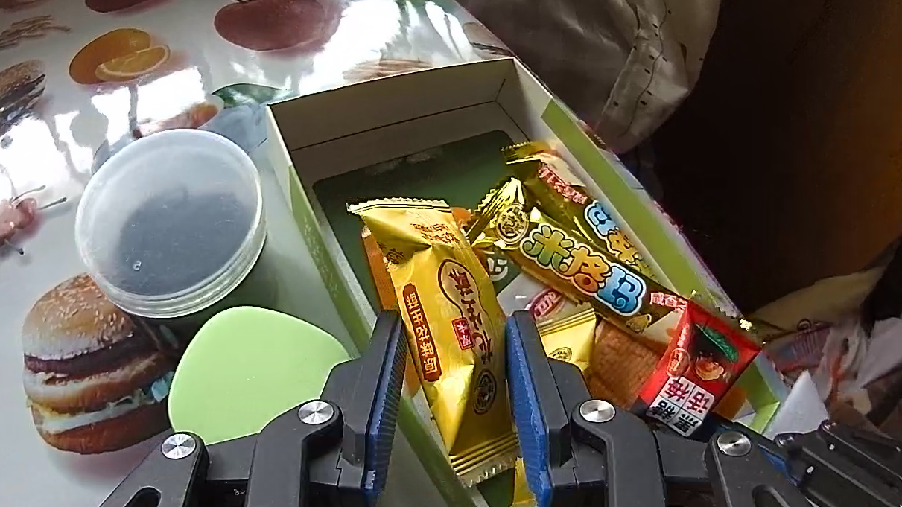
Would 'it's to the left of the yellow snack packet @ (447, 301)' be a correct hint for locating the red packet @ (707, 352) in this photo?

no

Which side of the yellow snack packet @ (447, 301) would I tap, right or left as seen in the image, to move it closer to the red packet @ (707, 352)?

left

